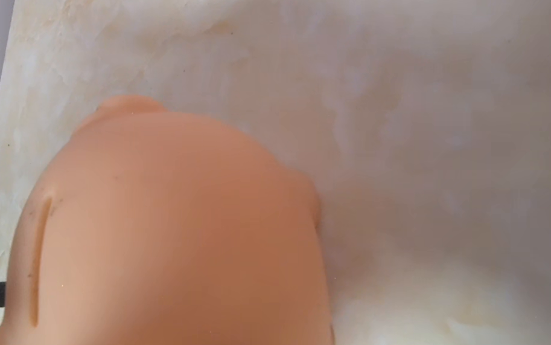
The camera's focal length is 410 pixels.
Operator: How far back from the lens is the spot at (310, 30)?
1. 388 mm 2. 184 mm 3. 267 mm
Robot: 2. 184 mm
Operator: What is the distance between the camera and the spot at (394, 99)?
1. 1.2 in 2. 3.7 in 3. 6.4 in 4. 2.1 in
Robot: 3. 6.4 in
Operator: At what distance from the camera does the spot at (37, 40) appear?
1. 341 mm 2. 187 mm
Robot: 1. 341 mm
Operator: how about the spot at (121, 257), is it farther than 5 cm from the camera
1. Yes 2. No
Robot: 1. Yes
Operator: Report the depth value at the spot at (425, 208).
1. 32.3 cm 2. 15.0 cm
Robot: 2. 15.0 cm
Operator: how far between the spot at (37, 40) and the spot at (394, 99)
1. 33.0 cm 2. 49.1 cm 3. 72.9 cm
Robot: 1. 33.0 cm
